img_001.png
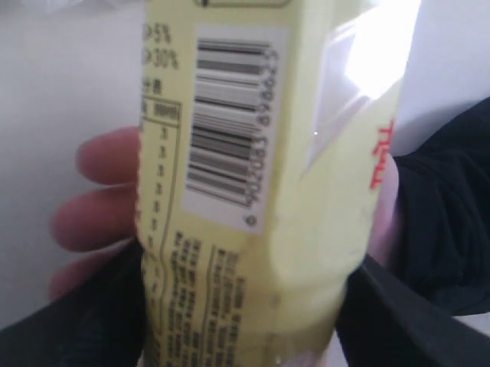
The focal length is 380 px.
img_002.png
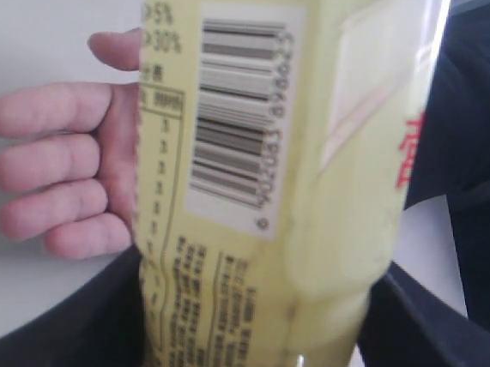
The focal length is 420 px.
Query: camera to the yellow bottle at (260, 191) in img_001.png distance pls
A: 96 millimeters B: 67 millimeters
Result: B: 67 millimeters
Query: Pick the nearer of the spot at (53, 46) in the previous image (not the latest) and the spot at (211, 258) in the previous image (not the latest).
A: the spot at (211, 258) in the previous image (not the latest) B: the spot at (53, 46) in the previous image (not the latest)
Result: A: the spot at (211, 258) in the previous image (not the latest)
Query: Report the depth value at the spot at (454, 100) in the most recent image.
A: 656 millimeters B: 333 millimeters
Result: B: 333 millimeters
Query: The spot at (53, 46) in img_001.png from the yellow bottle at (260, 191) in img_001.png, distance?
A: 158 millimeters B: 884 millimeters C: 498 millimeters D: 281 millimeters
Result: A: 158 millimeters
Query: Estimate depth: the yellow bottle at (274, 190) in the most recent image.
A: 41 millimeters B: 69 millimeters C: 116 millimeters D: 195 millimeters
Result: B: 69 millimeters
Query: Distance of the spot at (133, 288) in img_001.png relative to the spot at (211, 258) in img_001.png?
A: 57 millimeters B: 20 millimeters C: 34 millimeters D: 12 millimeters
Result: C: 34 millimeters
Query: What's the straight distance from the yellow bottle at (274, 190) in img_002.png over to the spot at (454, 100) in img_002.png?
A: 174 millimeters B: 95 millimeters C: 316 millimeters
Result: C: 316 millimeters
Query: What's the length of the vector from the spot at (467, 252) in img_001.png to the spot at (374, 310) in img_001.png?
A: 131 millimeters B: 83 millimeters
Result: A: 131 millimeters
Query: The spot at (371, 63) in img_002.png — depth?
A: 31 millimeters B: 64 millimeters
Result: B: 64 millimeters
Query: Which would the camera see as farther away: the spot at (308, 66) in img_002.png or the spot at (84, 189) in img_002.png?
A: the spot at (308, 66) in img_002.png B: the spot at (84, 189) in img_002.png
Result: B: the spot at (84, 189) in img_002.png
